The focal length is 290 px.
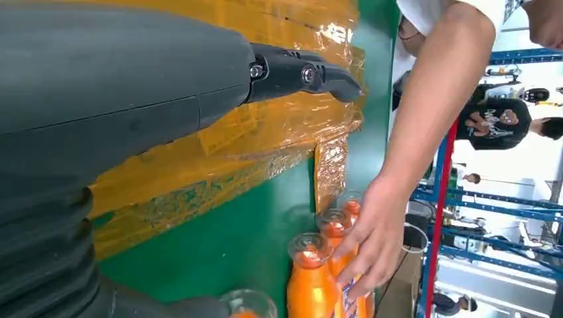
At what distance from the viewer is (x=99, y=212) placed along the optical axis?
0.617 feet

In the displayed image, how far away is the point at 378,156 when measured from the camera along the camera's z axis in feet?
2.48

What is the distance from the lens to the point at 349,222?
1.513 feet

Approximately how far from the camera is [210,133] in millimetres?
255
